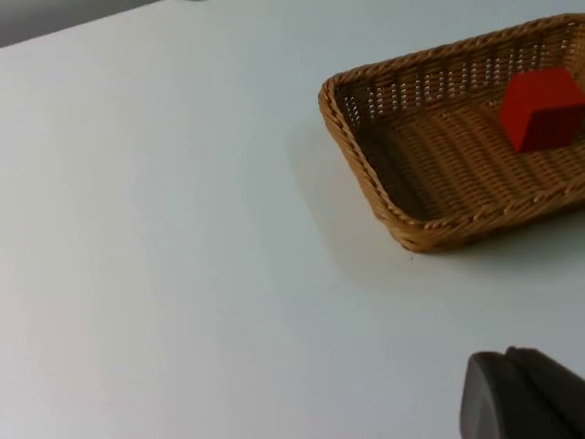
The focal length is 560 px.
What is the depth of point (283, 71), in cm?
62.0
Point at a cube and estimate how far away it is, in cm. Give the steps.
Pixel: (541, 109)
Edge pixels: (537, 71), (549, 147)
Span in the image = sqrt((549 - 537)^2 + (147 - 71)^2) = 77 px
Real span: about 7.0 cm
Depth = focal length * real span / span in the image = 560 * 7.0 / 77 = 50.9 cm
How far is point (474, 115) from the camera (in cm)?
54.8
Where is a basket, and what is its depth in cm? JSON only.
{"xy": [347, 137], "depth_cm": 47.6}
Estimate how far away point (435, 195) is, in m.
0.494
